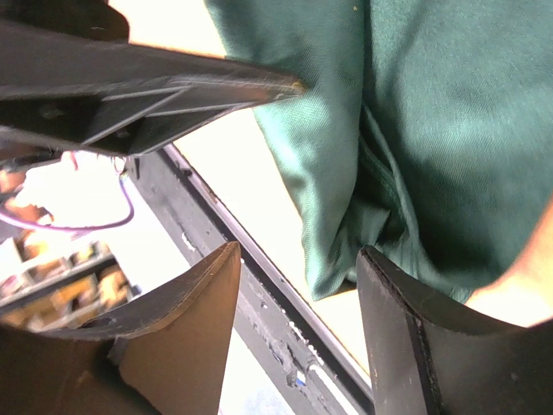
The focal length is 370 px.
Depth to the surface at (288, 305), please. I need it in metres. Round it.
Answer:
about 0.30 m
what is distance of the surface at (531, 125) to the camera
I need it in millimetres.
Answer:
about 108 mm
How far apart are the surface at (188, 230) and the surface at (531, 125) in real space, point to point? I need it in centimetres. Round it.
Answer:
about 35 cm
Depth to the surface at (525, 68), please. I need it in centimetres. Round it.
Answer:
about 10 cm
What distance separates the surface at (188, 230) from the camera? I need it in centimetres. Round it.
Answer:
about 41 cm
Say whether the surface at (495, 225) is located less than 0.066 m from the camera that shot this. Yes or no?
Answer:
no
